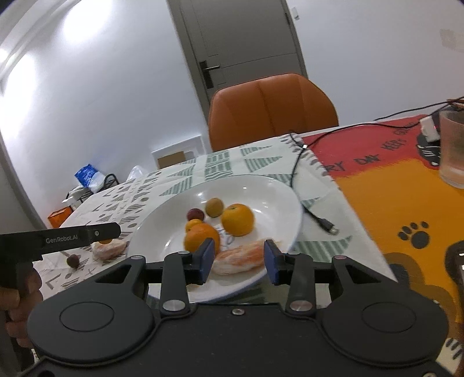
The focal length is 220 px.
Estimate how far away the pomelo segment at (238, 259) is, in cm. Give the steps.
True size ≈ 2.4 cm
Opposite edges: (235, 247), (243, 272)
Size in pixels = √((243 - 235)² + (272 - 247)²) = 26 px
Distance = focal length · true size / size in pixels = 220 · 2.4 / 26 = 20.3 cm
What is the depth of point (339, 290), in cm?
6.7
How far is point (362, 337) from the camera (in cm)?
3.8
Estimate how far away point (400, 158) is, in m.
0.305
